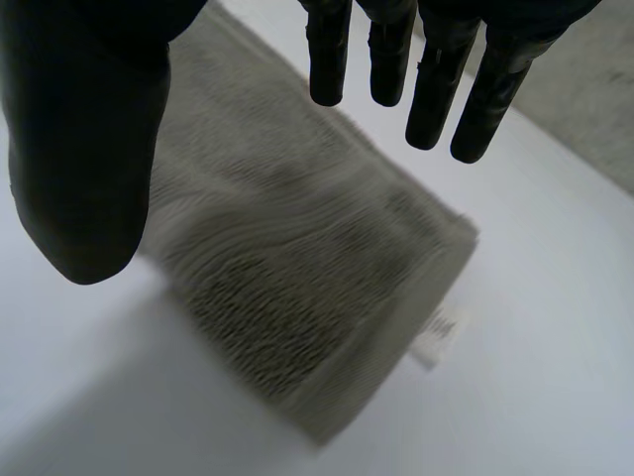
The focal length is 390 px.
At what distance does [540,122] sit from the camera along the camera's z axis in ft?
1.966

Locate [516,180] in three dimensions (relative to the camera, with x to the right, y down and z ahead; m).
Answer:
(0.209, -0.055, 0.399)

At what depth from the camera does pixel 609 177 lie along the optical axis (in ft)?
1.903

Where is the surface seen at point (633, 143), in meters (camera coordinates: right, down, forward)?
(0.455, -0.130, 0.549)

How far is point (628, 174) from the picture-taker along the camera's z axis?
1.859 feet

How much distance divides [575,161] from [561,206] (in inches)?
7.99

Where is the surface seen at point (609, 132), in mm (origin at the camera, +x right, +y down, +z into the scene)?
(428, -148, 558)

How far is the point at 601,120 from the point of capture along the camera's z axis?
0.557 m

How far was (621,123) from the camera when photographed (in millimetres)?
546

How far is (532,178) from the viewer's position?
426 millimetres

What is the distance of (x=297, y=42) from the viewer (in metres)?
0.433

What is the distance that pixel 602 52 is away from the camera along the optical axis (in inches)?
20.68

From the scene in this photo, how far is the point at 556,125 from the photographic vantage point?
59.0cm
